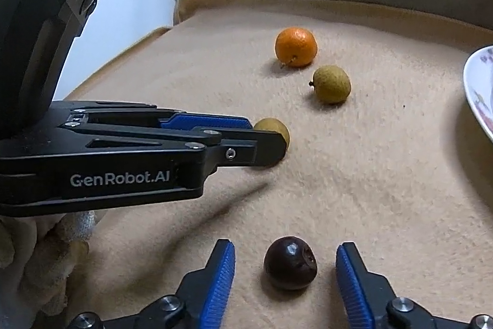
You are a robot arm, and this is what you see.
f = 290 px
**Question:** the dark plum broader than 5 cm
**Answer:** No.

**Question:** In this picture, how far from the camera is the dark plum?
**Answer:** I'd estimate 11.7 cm.

